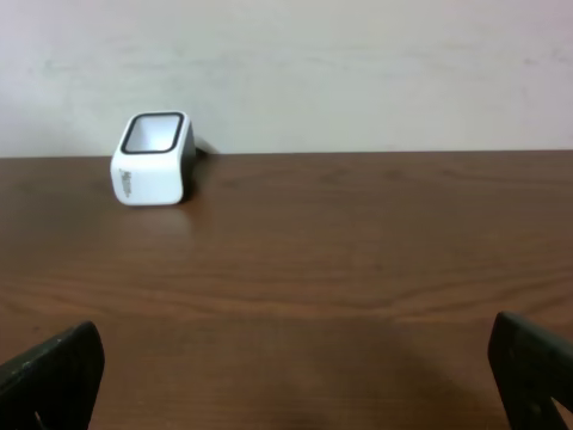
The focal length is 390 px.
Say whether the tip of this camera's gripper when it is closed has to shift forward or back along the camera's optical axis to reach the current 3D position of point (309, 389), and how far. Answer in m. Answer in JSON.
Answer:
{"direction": "forward", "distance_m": 0.168}

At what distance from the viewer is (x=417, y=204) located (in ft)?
1.50

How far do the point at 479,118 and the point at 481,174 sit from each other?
0.10 metres

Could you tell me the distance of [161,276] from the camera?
37.2 centimetres

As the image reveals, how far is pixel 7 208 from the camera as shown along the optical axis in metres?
0.50

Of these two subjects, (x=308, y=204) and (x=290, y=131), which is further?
(x=290, y=131)

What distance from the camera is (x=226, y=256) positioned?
394mm

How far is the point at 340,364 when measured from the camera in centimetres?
27.8

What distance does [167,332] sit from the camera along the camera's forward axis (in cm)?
31.2

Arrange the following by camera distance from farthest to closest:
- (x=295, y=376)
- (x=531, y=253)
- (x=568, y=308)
(x=531, y=253)
(x=568, y=308)
(x=295, y=376)

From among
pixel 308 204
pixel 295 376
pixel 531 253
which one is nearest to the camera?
pixel 295 376

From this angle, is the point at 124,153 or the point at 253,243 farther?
the point at 124,153

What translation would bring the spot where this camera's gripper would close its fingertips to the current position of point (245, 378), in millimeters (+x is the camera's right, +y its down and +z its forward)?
(-29, 80, 178)

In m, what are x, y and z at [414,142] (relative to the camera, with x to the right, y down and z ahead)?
(0.193, -0.108, 0.579)

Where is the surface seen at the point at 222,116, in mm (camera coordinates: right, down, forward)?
(-96, -149, 585)

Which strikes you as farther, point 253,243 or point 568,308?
point 253,243

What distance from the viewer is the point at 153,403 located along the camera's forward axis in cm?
26.0

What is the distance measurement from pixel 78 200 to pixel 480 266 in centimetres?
48.6

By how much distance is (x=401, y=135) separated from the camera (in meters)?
0.57

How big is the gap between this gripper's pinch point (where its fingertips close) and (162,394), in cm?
21.0

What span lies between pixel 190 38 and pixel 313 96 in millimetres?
187

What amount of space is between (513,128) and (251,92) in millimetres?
384

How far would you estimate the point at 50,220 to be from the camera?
47.0 cm

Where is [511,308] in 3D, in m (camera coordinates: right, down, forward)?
(0.183, 0.076, 0.312)

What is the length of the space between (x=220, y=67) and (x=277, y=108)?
99 mm

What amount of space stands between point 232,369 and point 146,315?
0.320 feet

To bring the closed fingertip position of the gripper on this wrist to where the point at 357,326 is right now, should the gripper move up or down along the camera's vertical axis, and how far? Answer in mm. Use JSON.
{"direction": "down", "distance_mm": 54}
